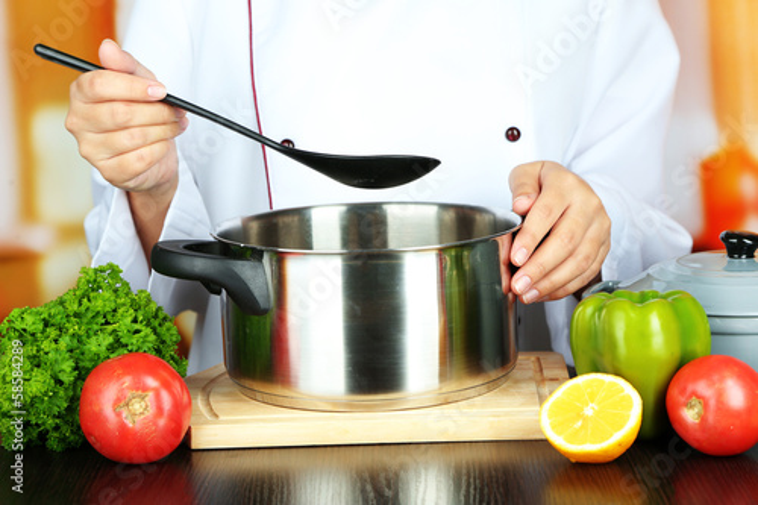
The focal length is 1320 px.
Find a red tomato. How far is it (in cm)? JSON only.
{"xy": [135, 408], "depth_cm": 86.3}
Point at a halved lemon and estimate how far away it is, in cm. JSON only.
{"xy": [591, 417], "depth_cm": 86.0}
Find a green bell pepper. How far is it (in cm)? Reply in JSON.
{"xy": [640, 343], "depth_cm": 89.2}
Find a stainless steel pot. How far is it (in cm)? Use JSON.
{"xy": [361, 304], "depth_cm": 88.7}
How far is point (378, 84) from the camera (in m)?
1.137
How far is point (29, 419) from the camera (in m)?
0.890
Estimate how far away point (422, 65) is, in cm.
113.5
